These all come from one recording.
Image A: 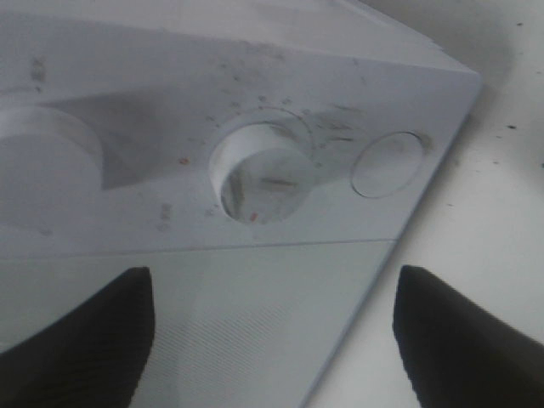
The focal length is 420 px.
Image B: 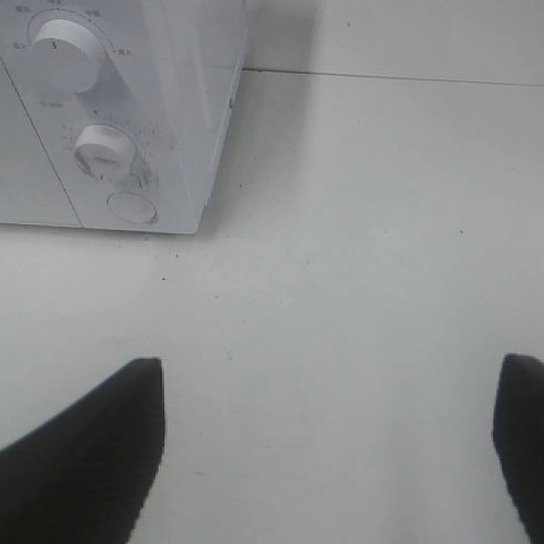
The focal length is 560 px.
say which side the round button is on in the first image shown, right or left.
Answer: Right.
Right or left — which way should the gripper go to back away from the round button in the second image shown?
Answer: Right.
